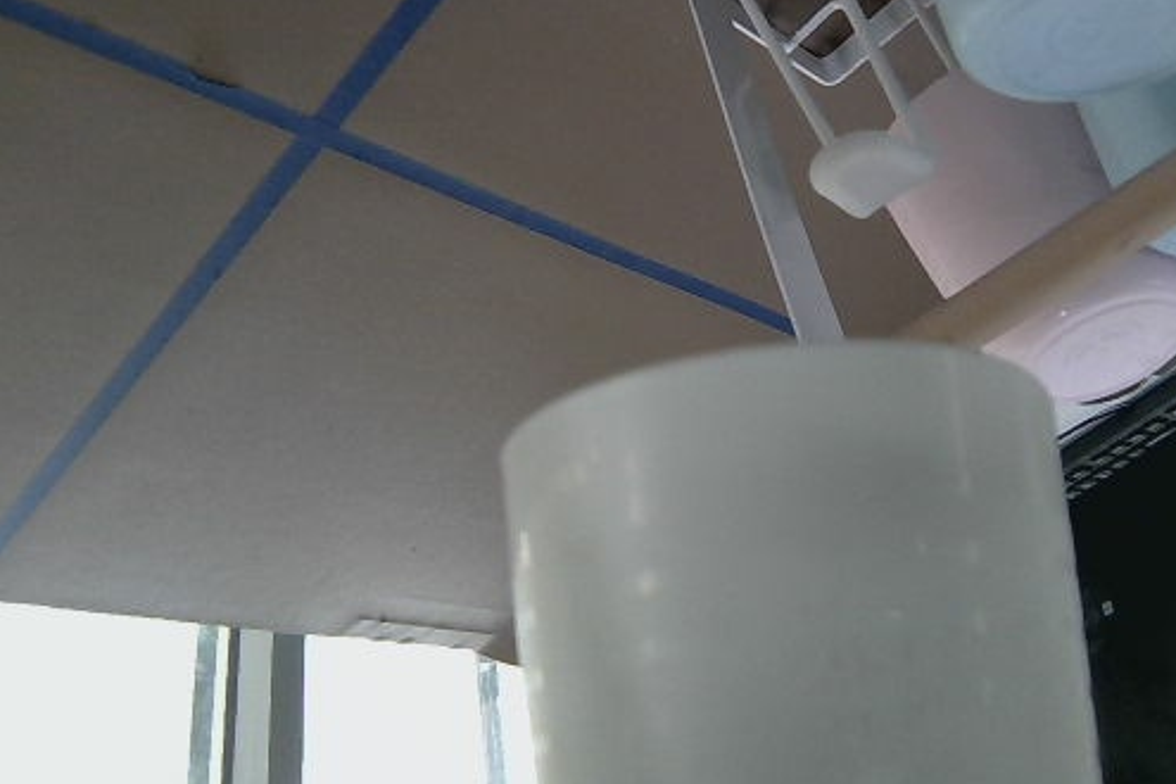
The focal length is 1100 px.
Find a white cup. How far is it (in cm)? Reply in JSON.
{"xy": [797, 592], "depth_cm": 10.2}
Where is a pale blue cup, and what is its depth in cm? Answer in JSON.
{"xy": [1134, 124], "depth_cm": 25.1}
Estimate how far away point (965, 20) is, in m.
0.194
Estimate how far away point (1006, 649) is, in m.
0.107
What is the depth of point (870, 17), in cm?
39.0
